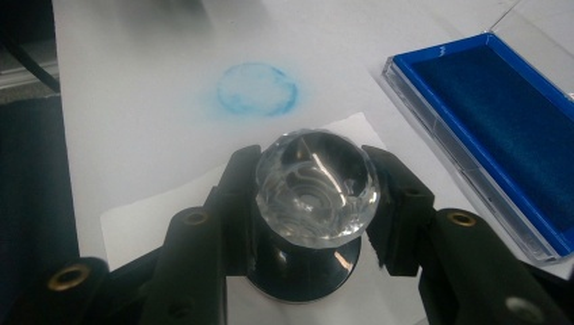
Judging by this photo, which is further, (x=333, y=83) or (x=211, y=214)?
(x=333, y=83)

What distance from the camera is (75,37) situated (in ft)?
0.63

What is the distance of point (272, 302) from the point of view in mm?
116

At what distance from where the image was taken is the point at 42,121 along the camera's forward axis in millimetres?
173

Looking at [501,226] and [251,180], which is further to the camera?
[501,226]

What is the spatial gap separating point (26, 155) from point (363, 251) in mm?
183

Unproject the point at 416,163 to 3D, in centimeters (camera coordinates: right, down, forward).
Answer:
(7.2, 0.0, 16.2)

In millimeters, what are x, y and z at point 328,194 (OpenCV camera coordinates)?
(11, 9, 81)

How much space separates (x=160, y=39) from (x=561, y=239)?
246 mm

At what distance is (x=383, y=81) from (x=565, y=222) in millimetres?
119

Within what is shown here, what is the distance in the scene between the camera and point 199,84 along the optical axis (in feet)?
0.58

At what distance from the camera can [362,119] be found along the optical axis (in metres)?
0.17

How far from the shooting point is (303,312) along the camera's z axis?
0.348 ft

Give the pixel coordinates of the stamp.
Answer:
(314, 197)

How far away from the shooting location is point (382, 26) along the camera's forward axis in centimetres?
22.5

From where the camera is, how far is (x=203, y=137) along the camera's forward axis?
15.9 cm

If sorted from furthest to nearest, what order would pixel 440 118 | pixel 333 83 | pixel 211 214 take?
pixel 333 83 > pixel 440 118 > pixel 211 214

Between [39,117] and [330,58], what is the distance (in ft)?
0.61
